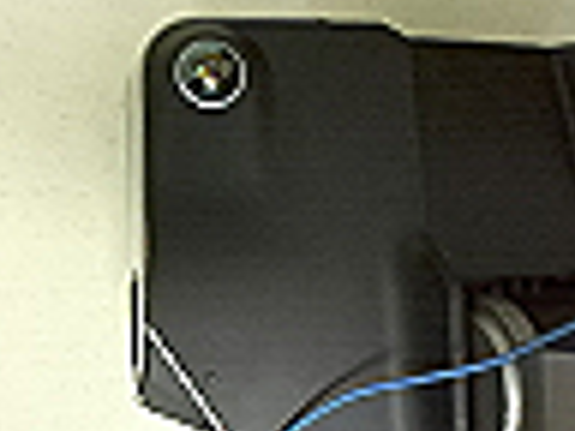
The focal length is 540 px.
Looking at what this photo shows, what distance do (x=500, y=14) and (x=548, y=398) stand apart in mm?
673

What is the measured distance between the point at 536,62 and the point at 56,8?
0.577 m

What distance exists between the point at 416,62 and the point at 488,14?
0.385 meters

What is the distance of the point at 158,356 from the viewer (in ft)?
1.349

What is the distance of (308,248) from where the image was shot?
430 millimetres

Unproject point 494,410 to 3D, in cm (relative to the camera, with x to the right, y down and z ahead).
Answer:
(14.1, 13.4, 35.8)

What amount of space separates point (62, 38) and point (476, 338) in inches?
24.29

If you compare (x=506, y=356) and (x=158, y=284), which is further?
(x=158, y=284)

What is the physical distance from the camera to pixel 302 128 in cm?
45.1

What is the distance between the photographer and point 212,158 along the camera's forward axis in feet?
1.438

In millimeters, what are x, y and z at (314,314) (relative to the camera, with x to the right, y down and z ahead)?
(21, 77, 417)

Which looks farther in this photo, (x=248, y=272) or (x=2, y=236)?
(x=2, y=236)

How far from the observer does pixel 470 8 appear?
2.671 feet

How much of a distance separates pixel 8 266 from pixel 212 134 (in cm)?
39.0

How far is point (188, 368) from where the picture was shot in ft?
1.321

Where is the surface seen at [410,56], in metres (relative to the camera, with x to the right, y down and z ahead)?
(0.108, -0.139, 0.473)

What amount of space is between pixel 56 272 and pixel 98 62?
0.883ft

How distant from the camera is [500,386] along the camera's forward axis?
35.3 cm

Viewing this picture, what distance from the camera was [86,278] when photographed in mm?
694

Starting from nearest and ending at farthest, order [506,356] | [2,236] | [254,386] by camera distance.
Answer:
[506,356]
[254,386]
[2,236]

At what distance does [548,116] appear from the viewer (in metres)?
0.533

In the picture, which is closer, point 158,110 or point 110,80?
point 158,110

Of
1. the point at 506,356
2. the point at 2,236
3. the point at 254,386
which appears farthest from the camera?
the point at 2,236
